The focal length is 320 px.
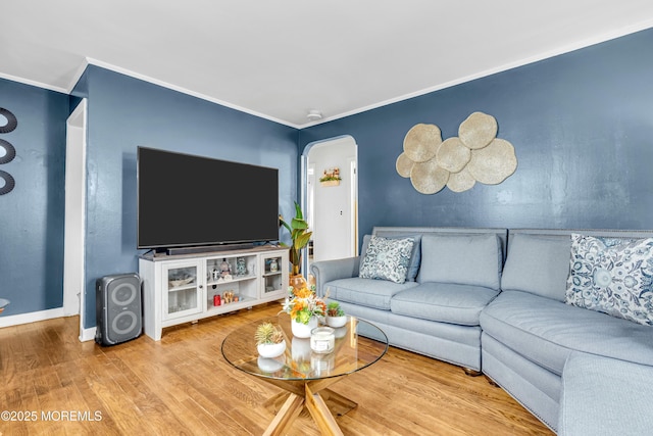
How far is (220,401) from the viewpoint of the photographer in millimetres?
1859

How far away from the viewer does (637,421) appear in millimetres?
941

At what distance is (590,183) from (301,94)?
9.24 ft

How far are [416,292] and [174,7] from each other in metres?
2.62

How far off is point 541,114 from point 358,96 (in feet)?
5.92

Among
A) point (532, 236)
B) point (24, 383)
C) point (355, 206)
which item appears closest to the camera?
point (24, 383)

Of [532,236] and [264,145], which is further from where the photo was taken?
[264,145]

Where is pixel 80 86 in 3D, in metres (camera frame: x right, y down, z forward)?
(-2.35, -1.26, 3.09)

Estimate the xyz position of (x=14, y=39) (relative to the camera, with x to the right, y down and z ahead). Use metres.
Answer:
(-2.40, -1.37, 2.49)

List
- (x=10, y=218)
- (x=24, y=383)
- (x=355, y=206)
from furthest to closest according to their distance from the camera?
(x=355, y=206)
(x=10, y=218)
(x=24, y=383)

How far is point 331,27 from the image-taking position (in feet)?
7.72

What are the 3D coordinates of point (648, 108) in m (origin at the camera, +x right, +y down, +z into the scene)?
(2.31, -0.78, 2.32)

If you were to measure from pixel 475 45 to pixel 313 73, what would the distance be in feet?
4.64

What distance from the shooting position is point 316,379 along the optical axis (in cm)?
132

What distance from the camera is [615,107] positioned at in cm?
245

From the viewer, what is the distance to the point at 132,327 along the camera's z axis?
2814mm

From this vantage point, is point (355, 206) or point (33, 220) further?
point (355, 206)

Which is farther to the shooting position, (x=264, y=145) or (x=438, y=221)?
(x=264, y=145)

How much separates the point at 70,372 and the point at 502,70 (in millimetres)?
4228

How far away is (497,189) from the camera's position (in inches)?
118

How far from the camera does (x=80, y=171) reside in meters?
3.50

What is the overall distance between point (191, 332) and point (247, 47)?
2584 mm

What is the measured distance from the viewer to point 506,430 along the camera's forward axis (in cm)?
160
